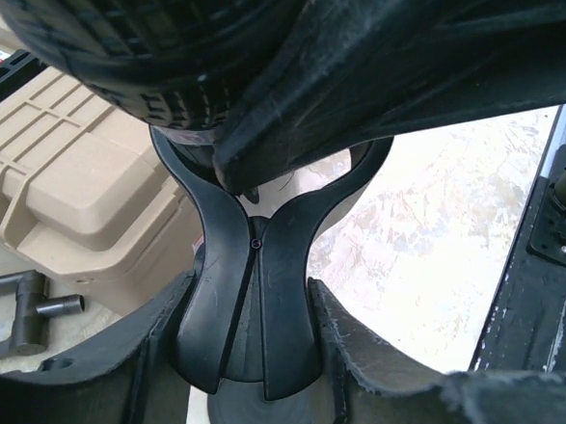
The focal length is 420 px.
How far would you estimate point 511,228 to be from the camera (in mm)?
500

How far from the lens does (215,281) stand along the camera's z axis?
106mm

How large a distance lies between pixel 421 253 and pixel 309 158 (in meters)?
0.431

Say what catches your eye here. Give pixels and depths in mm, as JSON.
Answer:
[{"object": "microphone", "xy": [150, 51], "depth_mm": 48}]

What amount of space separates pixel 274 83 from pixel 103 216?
21.0 cm

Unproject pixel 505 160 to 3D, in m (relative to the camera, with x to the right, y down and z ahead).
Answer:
(0.303, -0.070, 0.566)

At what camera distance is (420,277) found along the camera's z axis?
0.458 metres

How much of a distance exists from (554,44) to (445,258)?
0.428 meters

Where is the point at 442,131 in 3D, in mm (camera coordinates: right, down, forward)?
(227, -115, 596)

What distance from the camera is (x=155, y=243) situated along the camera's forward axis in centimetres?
27.5

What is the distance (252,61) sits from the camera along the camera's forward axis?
2.21 inches

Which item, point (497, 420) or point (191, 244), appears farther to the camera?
point (191, 244)

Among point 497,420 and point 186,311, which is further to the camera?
point 186,311

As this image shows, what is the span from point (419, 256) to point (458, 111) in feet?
1.377

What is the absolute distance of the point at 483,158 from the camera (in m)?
0.567

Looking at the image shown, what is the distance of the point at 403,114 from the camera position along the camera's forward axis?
0.253 feet

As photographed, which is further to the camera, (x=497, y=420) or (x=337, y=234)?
(x=337, y=234)

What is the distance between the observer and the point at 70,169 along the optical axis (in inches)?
9.90
